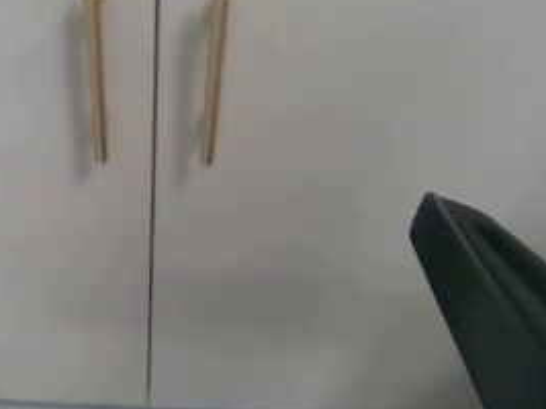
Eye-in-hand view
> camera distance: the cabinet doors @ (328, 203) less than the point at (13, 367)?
yes
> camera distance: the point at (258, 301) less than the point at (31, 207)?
no
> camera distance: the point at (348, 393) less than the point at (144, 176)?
no
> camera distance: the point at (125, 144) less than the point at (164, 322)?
yes
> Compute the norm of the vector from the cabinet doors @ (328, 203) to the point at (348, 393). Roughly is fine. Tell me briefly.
It comes to 15 inches.
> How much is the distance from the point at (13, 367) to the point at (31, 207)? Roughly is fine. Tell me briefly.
It comes to 12 inches.
